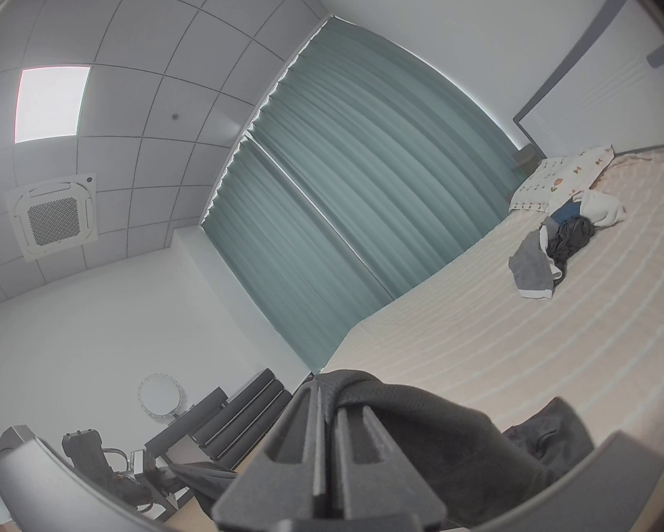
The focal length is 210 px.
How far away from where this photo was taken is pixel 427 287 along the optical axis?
53.09 inches

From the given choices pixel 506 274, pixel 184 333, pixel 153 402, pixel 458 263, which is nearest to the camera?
pixel 506 274

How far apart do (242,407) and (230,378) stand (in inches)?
19.00

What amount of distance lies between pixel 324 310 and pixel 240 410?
4.935 feet

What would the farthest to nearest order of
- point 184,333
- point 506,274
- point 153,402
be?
point 184,333, point 153,402, point 506,274

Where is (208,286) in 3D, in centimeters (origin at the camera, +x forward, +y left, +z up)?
(254.8, 166.3, -27.3)

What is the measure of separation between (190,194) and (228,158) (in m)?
0.70

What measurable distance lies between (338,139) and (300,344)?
8.240 feet

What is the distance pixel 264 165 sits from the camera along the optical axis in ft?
7.34

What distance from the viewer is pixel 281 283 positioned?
259.7 centimetres

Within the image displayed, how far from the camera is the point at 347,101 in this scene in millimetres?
1684

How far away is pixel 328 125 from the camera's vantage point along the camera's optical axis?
5.984 feet

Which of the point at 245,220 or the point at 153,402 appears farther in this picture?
the point at 245,220

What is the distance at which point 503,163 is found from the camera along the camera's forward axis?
4.372 feet

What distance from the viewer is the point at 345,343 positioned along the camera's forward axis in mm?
1547

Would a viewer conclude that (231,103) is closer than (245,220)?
Yes

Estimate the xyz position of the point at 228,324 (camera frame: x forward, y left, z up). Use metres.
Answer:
(2.534, 1.370, -0.772)

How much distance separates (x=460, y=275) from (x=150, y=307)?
10.712 ft

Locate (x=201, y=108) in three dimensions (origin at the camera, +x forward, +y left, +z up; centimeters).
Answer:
(156.2, 126.6, 157.0)

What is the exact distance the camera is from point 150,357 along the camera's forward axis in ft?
5.90

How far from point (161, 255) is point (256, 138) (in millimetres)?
2199

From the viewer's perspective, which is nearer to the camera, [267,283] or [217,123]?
[217,123]

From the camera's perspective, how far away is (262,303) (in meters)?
2.84
